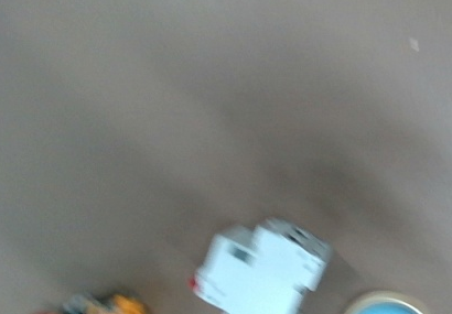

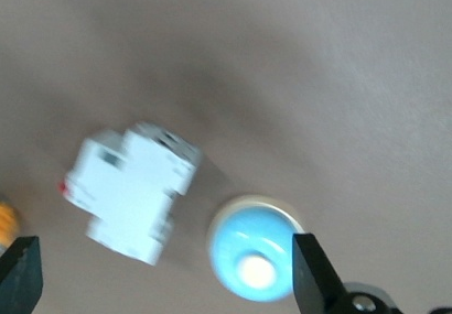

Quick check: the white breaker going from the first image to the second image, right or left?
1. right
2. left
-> 2
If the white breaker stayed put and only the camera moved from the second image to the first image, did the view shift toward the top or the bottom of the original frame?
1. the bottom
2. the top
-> 2
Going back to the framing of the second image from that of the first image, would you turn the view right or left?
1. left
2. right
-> 2
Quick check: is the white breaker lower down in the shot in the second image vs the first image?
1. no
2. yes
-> 1
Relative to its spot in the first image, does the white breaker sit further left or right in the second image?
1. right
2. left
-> 2
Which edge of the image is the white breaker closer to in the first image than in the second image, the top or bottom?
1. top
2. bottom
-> 2
